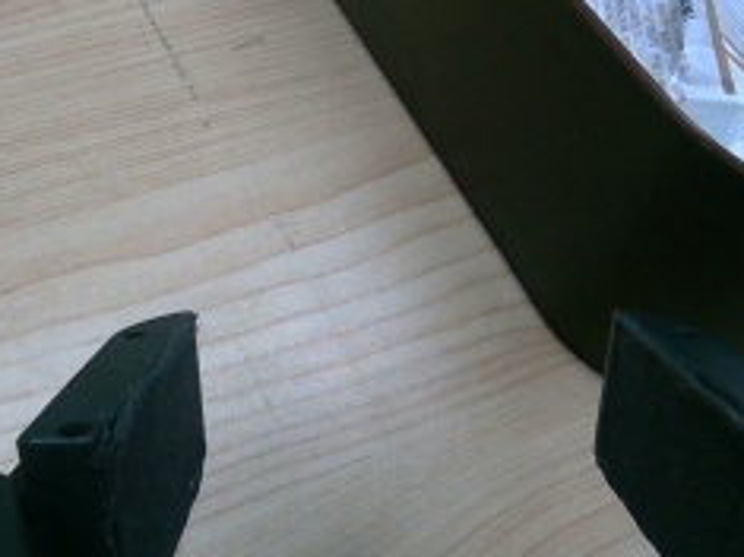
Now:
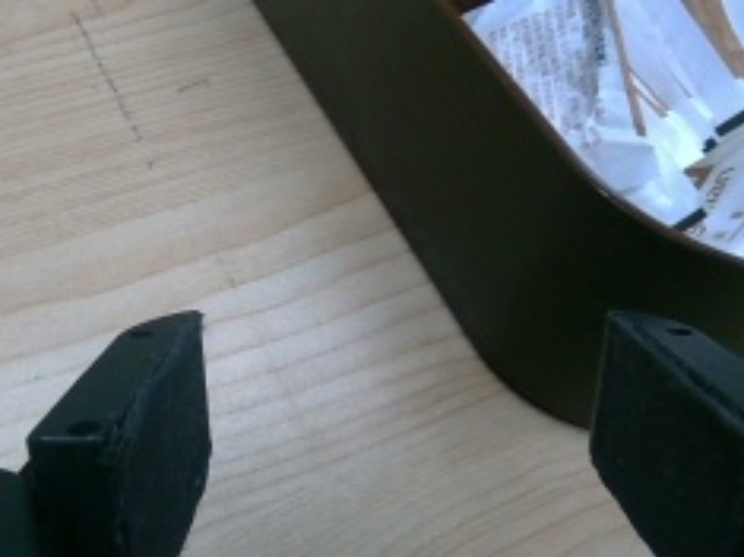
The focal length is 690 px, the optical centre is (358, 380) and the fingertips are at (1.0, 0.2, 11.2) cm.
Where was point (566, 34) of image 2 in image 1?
out of view
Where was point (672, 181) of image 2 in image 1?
out of view
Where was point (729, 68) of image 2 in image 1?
out of view
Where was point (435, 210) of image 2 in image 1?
[506, 171]
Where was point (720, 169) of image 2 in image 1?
out of view
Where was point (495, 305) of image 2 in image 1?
[565, 272]
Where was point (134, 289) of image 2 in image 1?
[192, 251]
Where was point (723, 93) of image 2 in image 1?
out of view
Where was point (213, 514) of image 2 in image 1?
[276, 480]
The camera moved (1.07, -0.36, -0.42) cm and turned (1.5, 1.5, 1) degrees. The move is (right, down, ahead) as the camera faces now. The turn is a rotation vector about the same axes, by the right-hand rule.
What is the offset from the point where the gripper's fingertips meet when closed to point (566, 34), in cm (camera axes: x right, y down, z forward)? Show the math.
Match in image 1: out of view, so can't triangulate
Depth ≈ 16.6 cm
Right of the camera = (x - centre x) * depth / focal length = (566 - 358) * 16.6 / 690 = 5.0 cm
Down from the camera = (y - centre y) * depth / focal length = (34 - 380) * 16.6 / 690 = -8.3 cm
From the fingertips = (right, down, depth) - fingertips = (5.0, -8.3, 16.6) - (1.0, 0.2, 11.2) = (4.0, -8.5, 5.4) cm
If I closed now, would that point be between the fingertips? no
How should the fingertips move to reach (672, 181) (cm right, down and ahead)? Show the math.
Match in image 1: out of view, so can't triangulate
Depth ≈ 15.2 cm
Right of the camera = (x - centre x) * depth / focal length = (672 - 358) * 15.2 / 690 = 6.9 cm
Down from the camera = (y - centre y) * depth / focal length = (181 - 380) * 15.2 / 690 = -4.4 cm
From the fingertips = (right, down, depth) - fingertips = (6.9, -4.4, 15.2) - (1.0, 0.2, 11.2) = (5.9, -4.6, 4.0) cm
If I closed now, would that point be between the fingertips? no
